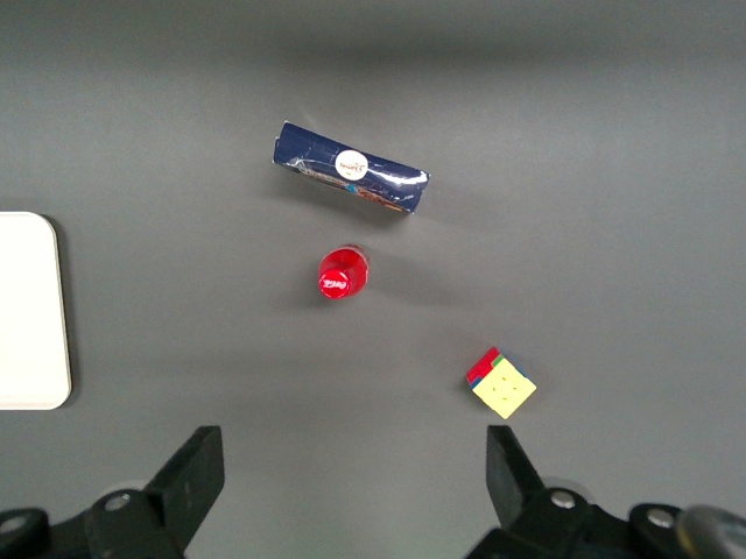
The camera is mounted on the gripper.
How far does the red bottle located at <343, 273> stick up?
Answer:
185 mm
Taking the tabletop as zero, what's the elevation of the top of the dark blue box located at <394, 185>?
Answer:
128 mm
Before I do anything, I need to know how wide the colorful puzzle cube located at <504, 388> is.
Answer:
70 mm
